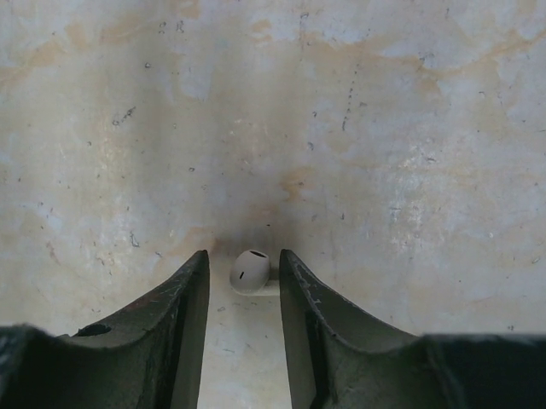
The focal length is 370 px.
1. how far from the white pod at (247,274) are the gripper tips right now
7 millimeters
